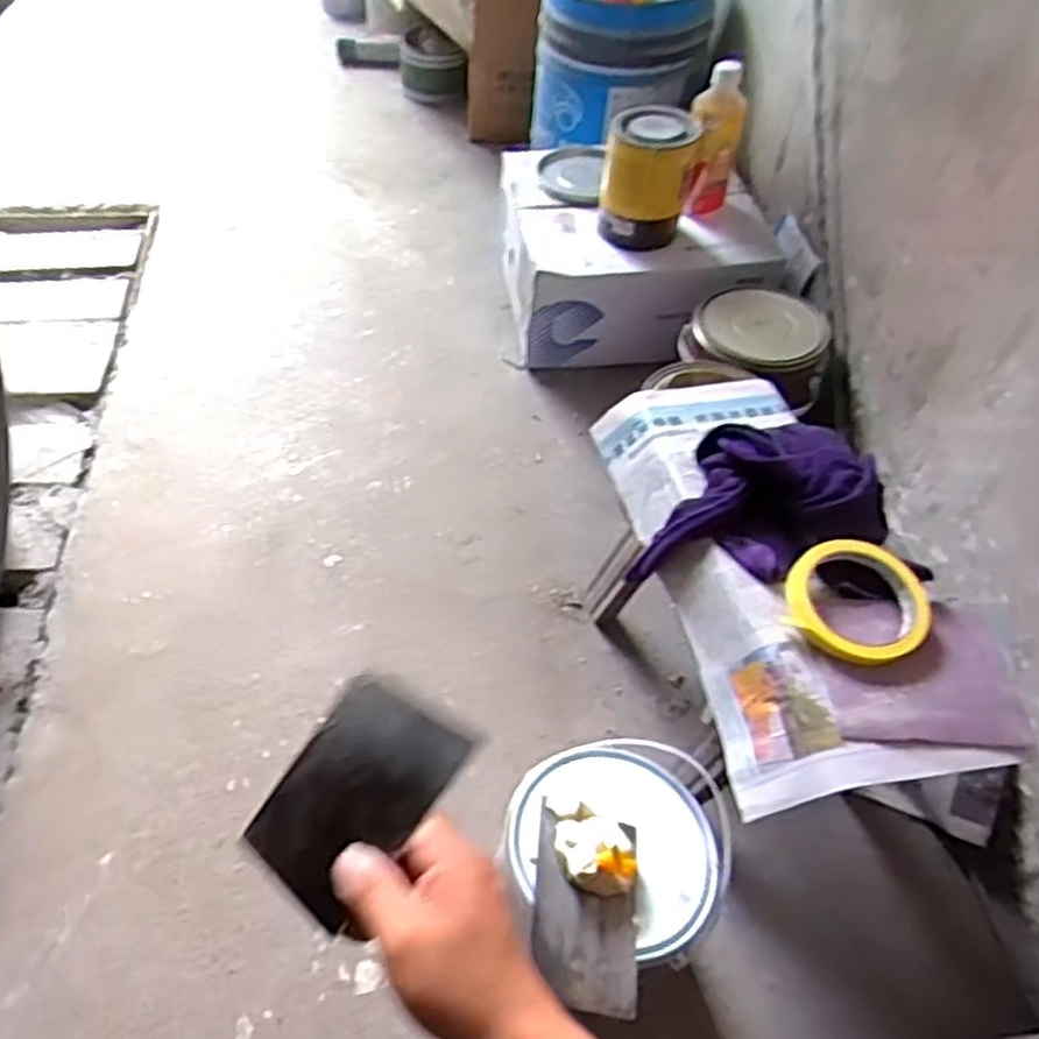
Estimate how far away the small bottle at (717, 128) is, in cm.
109.5
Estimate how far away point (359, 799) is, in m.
0.419
